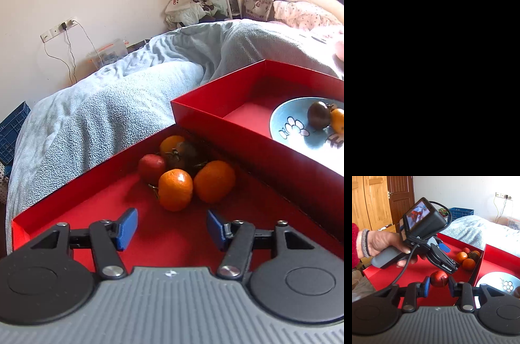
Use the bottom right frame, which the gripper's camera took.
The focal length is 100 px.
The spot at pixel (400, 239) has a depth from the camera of 0.180 m.
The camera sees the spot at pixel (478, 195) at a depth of 1.517 m.
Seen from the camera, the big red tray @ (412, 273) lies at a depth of 0.296 m.
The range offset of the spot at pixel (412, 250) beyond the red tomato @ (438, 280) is 0.045 m.
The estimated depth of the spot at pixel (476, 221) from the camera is 0.861 m.
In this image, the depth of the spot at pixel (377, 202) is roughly 1.108 m.
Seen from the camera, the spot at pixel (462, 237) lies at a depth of 0.458 m.
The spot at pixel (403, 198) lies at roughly 1.949 m from the camera.
